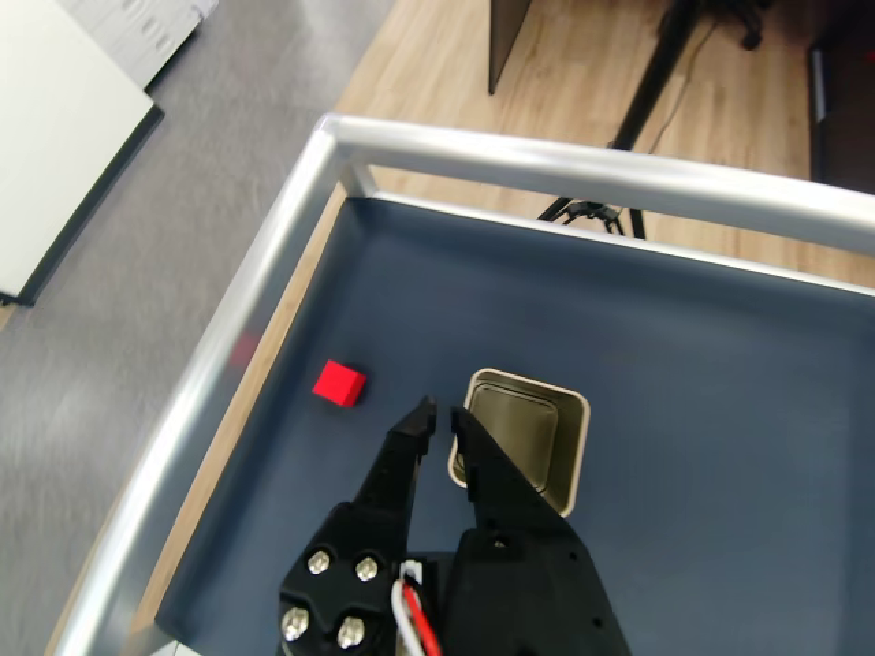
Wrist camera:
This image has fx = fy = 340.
### Determine the physical width of the cube at column 339, row 383. No need to be exact.
4 centimetres

### Please report the distance between the lens and the cube at column 339, row 383. No need to be exact.
28 centimetres

